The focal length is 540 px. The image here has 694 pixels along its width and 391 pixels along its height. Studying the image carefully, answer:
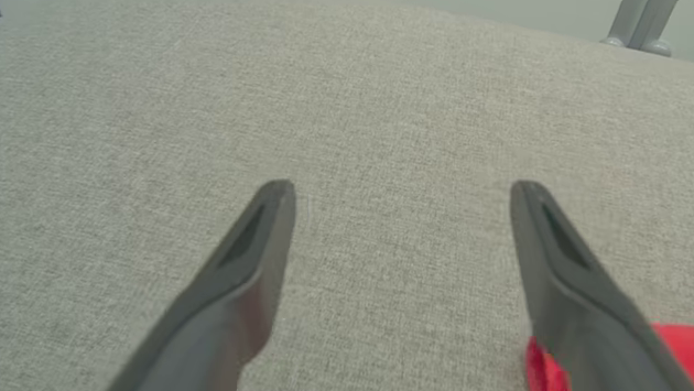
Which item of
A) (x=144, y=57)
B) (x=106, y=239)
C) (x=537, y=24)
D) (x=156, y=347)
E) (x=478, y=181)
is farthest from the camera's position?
(x=537, y=24)

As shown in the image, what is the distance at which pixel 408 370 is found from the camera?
0.195 meters

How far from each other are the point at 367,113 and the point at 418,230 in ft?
0.288

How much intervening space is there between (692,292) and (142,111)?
28.2 centimetres

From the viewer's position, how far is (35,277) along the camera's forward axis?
0.217 m

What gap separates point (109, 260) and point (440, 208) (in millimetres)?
144

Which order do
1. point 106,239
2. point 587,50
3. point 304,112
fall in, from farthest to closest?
point 587,50 → point 304,112 → point 106,239

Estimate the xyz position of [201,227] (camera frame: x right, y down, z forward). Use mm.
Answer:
(-62, 13, 235)

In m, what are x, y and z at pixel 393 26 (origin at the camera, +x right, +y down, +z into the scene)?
(0.036, -0.125, 0.382)

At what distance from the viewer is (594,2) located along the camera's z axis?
66.6 cm

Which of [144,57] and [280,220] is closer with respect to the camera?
[280,220]

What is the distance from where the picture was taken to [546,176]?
266 millimetres

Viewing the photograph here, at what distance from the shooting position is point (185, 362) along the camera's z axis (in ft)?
0.232

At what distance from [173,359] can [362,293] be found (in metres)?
0.148

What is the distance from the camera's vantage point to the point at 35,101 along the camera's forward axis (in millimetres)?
296

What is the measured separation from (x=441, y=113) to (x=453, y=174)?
0.051 meters

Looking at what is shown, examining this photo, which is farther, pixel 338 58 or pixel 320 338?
pixel 338 58

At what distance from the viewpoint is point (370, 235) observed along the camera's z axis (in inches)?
9.24

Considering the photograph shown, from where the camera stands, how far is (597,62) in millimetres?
372

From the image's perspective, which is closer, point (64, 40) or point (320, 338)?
point (320, 338)

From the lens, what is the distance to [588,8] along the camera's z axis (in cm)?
67.3

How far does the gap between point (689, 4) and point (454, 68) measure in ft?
1.688

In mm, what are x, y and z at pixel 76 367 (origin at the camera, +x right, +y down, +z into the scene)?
(-94, 60, 193)
